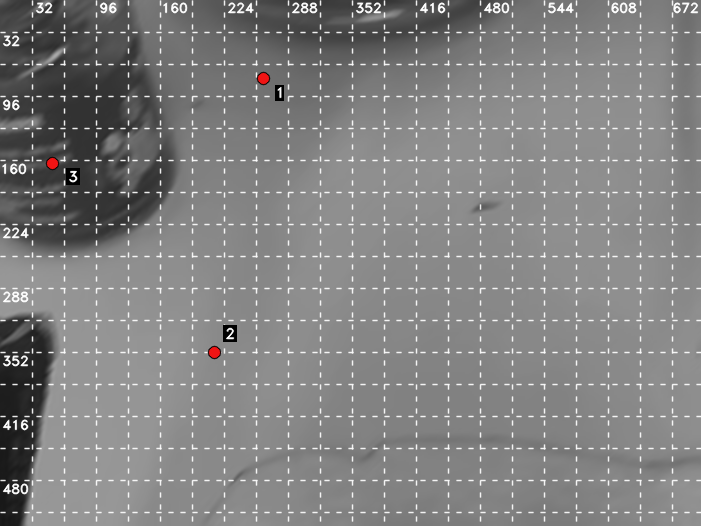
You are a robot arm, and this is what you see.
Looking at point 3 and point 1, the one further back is point 1.
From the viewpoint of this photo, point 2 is 0.242 meters away.
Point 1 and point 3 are 0.096 meters apart.
